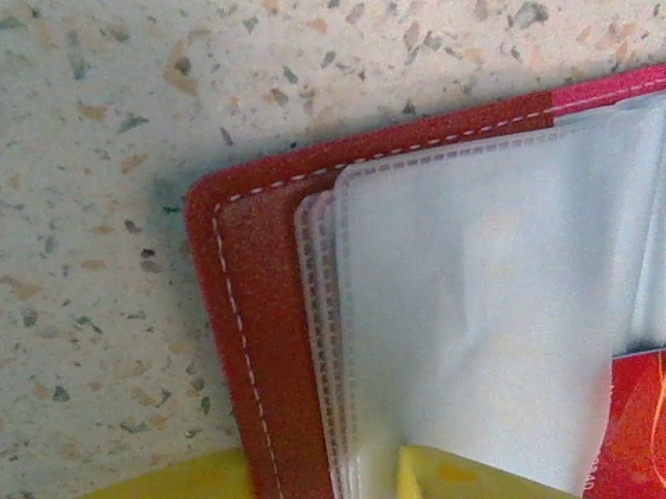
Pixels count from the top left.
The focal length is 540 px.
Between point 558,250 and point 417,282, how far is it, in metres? 0.025 m
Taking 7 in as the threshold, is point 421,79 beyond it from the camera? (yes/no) No
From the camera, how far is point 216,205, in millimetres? 71 mm
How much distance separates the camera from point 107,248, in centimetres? 7.1 cm
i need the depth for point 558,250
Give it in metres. 0.087 m
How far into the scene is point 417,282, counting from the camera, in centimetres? 8.0 cm
